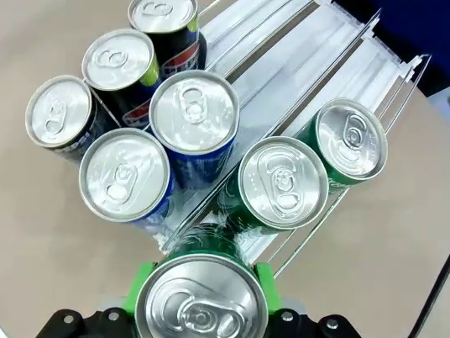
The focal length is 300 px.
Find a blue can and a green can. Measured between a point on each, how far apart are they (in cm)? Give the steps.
Blue can: pixel (195, 104), depth ≈ 16.7 cm
Green can: pixel (346, 135), depth ≈ 16.5 cm
Offset in the image plane ≈ 9.2 cm
Depth offset = 16.7 − 16.5 = 0.2 cm
Total distance = √(offset in the image plane² + depth offset²) = √(9.2² + 0.2²) = 9.2 cm
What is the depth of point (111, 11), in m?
0.33
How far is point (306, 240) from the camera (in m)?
0.29
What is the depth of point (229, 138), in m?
0.16
